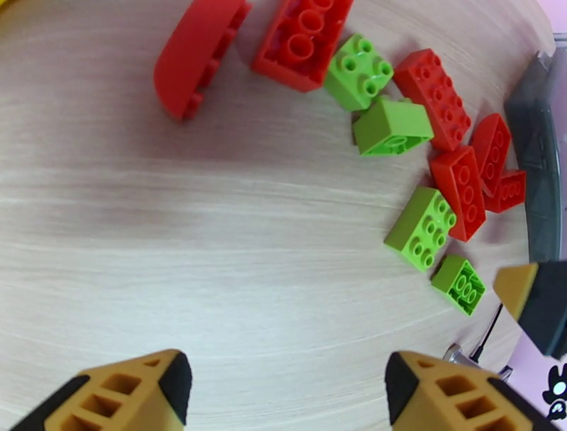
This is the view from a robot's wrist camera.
The spot at pixel (522,108) from the spot at pixel (221,205), distance in millimeters? No need to be exact. Answer in JSON.
Answer: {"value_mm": 283}
Can you tell how far the spot at pixel (387,261) is from the camera in millimeters? No need to be exact. Answer in JSON.
Answer: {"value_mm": 192}
Who's farther from the camera here, the spot at pixel (190,361) or the spot at pixel (100,101)? Answer in JSON.
Answer: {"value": "spot at pixel (190,361)"}
The spot at pixel (69,81) closer than the spot at pixel (254,300)? Answer in JSON.
Answer: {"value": true}
Less than 79 mm between the lens and the spot at pixel (522,108)? Answer in JSON.
Answer: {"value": false}
What's the camera depth reading for the spot at pixel (221,205) in millimeters? No need to be exact. Answer in JSON.
Answer: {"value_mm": 145}
